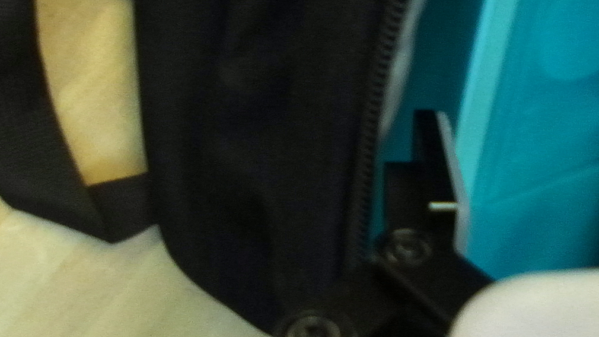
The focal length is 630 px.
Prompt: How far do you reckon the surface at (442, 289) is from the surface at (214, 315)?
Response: It's about 8.6 inches.

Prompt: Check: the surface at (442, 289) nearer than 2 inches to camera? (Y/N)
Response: N

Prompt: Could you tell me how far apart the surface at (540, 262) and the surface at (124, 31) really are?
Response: Straight line: 7.0 inches.

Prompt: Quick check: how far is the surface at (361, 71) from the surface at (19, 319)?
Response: It's about 6.9 inches.

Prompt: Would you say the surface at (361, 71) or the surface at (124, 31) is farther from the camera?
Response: The surface at (124, 31) is the more distant one.

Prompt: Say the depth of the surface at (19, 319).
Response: Around 9.7 inches.

